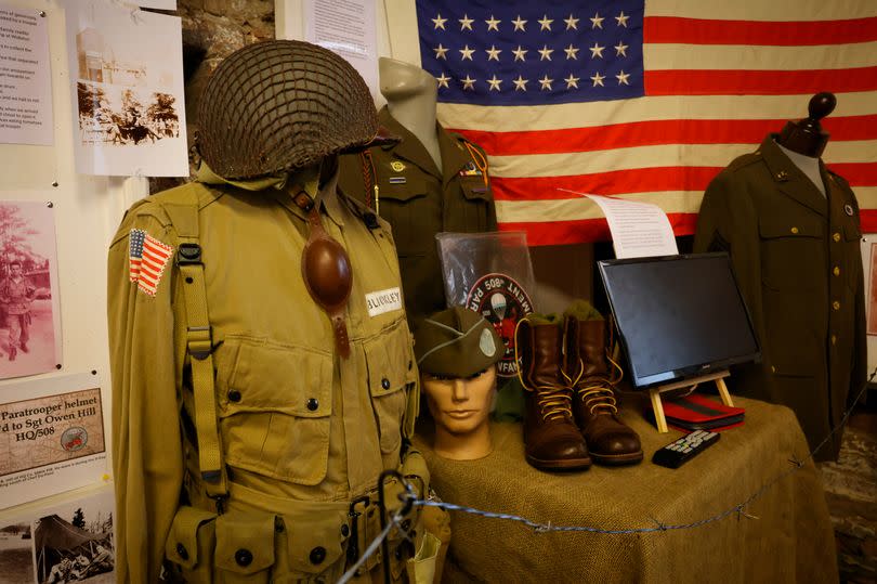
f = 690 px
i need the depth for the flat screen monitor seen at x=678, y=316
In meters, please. 1.45 m
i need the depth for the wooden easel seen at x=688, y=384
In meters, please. 1.45 m
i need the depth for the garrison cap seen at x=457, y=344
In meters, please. 1.23 m
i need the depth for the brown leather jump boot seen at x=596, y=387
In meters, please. 1.35 m
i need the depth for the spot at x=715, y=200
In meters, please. 1.87 m
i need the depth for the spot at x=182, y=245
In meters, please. 0.94 m
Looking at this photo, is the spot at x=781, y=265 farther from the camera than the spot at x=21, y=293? Yes
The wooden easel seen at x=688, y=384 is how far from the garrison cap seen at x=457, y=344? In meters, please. 0.55 m
